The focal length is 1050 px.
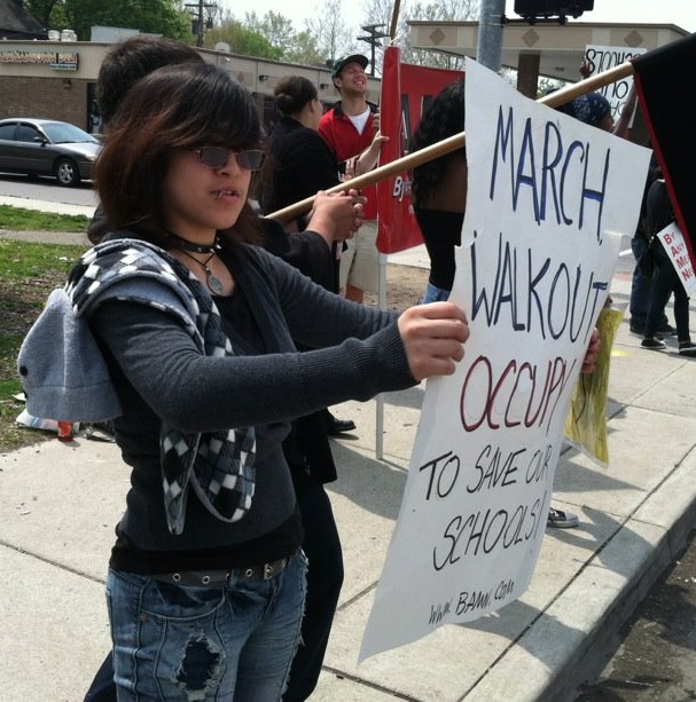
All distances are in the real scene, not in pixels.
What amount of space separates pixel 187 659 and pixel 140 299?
626mm

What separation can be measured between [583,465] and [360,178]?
11.1ft

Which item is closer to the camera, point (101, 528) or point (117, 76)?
point (117, 76)

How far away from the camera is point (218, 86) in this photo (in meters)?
1.74

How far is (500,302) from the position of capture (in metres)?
1.91

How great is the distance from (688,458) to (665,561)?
4.23 feet

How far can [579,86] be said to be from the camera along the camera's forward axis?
2268 millimetres

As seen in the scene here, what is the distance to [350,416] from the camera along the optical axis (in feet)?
19.8

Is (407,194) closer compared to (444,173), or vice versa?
(444,173)

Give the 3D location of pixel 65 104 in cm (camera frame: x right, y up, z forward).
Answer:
(-1024, 895, 3806)

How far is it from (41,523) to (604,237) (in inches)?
105

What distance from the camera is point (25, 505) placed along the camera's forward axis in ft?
14.0

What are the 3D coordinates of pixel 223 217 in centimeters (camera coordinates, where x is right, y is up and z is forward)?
(-21, 23, 177)

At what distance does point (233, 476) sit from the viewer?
168 centimetres

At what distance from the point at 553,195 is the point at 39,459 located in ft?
11.1

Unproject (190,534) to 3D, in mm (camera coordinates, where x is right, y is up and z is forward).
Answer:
(-263, -307, 1753)

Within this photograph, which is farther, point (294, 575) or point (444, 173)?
point (444, 173)

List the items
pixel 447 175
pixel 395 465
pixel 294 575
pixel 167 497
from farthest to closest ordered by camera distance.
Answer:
pixel 395 465 > pixel 447 175 > pixel 294 575 > pixel 167 497

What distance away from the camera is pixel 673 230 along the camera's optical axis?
7883mm

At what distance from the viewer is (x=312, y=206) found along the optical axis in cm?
277

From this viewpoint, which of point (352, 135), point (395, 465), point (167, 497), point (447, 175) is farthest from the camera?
point (352, 135)

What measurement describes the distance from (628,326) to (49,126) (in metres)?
17.7

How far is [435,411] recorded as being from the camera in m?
1.84
